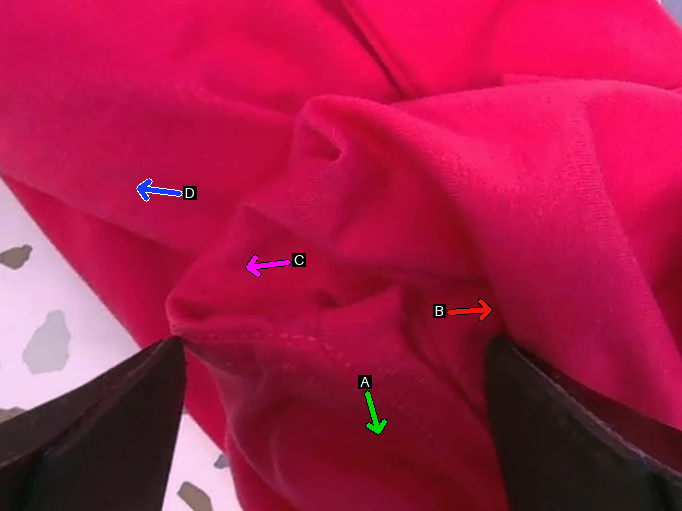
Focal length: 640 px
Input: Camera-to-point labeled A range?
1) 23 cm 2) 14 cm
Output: 2) 14 cm
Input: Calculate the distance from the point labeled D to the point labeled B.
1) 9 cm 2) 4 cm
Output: 1) 9 cm
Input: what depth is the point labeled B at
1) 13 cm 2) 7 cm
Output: 1) 13 cm
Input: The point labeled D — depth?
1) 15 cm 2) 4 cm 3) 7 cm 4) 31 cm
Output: 1) 15 cm
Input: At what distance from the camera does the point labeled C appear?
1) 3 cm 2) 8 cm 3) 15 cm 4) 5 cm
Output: 3) 15 cm
